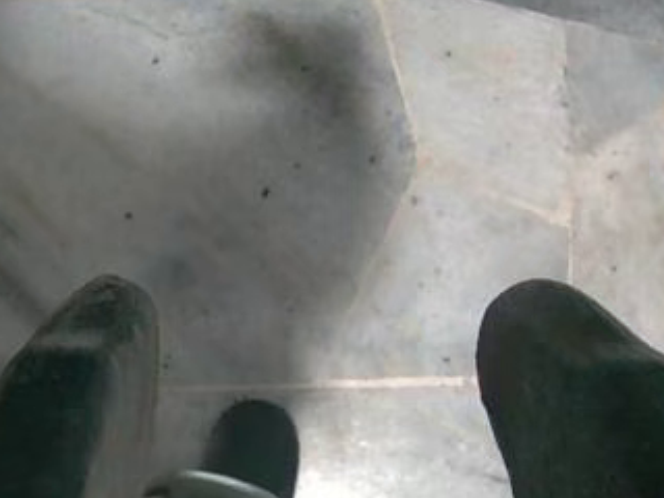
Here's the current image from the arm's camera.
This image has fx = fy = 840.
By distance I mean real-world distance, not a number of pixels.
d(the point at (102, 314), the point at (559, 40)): 644 millimetres.
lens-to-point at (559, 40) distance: 674 millimetres.
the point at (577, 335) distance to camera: 86 millimetres.
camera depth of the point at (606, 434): 72 millimetres.
